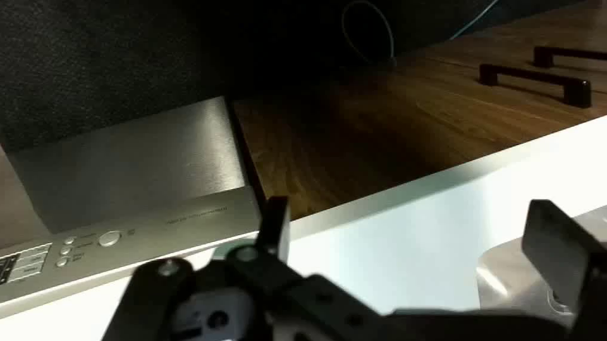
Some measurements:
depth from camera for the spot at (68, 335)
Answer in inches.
I'd estimate 15.6 in.
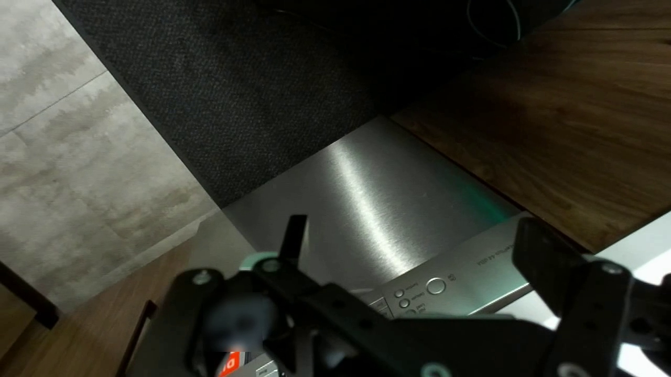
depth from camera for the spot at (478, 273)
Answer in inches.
I'd estimate 16.9 in.
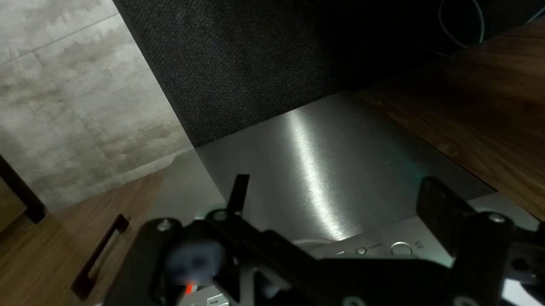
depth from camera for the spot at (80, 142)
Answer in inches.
I'd estimate 41.6 in.
